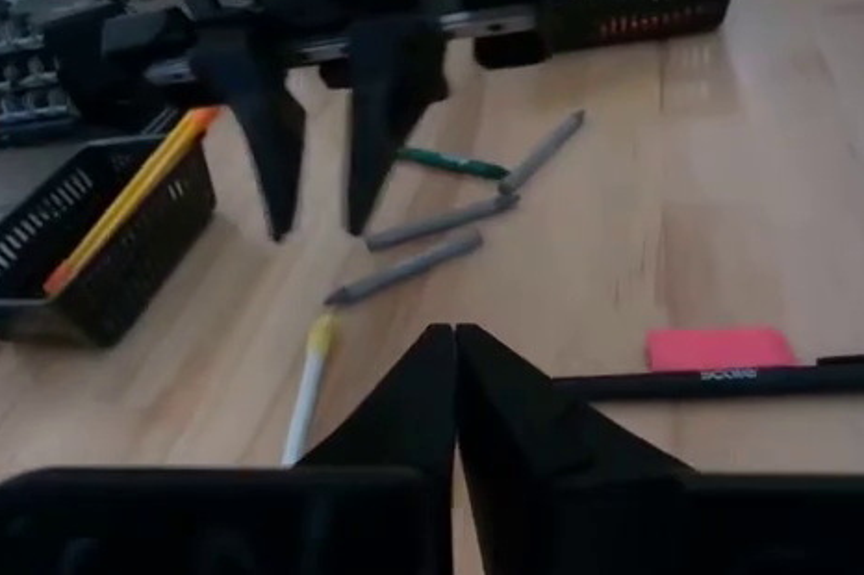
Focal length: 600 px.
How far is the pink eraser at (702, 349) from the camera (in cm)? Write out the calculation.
Real span ≈ 5.0 cm
Edges: (648, 351), (788, 347)
Span in pixels = √((788 - 648)² + (351 - 347)²) = 140 px
Distance = focal length · real span / span in pixels = 600 · 5.0 / 140 = 21.4 cm
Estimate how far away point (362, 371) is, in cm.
27.3
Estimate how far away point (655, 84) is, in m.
0.389
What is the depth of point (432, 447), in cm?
6.3
